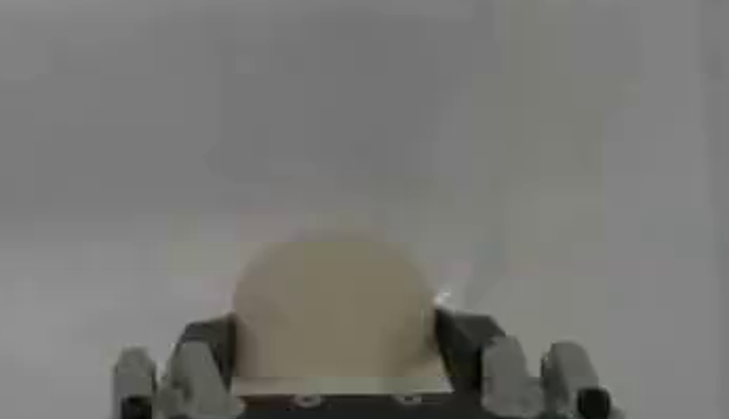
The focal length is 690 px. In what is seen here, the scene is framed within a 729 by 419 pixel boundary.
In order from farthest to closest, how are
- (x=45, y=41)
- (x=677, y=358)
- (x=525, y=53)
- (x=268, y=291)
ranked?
(x=677, y=358), (x=525, y=53), (x=45, y=41), (x=268, y=291)

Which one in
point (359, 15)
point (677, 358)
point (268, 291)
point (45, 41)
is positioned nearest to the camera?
point (268, 291)

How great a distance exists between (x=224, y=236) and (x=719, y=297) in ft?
0.979

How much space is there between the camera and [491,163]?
1.152 ft

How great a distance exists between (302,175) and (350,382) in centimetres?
14.3

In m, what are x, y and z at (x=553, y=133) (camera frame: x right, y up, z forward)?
(0.098, 0.040, 0.368)

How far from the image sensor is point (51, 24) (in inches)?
10.42

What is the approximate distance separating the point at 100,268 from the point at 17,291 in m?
0.033

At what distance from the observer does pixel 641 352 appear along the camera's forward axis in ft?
1.311

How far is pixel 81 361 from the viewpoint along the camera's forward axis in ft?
0.913

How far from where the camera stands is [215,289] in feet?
0.977

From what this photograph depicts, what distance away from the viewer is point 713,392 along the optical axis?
0.424 metres

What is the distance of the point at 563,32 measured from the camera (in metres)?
0.367

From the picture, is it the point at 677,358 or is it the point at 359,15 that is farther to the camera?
the point at 677,358

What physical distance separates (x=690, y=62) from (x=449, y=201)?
176 millimetres

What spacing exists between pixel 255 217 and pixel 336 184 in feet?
0.134

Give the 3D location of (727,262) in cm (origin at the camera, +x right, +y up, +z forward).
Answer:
(21.3, -3.0, 42.3)

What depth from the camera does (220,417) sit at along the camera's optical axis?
0.417 feet

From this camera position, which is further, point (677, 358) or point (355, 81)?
point (677, 358)

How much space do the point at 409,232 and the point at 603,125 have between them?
0.131m

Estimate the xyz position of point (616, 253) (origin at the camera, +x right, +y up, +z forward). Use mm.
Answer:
(136, -23, 389)

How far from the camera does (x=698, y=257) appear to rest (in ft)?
1.357

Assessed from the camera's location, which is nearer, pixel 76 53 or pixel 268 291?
pixel 268 291
